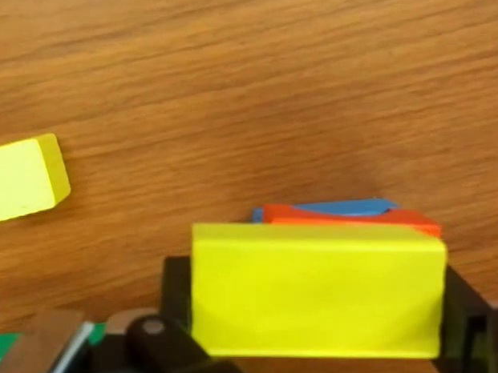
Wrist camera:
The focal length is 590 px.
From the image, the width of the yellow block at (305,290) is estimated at 3.3 cm.
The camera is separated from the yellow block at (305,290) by 14.6 cm.
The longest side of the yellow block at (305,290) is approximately 6.1 cm.
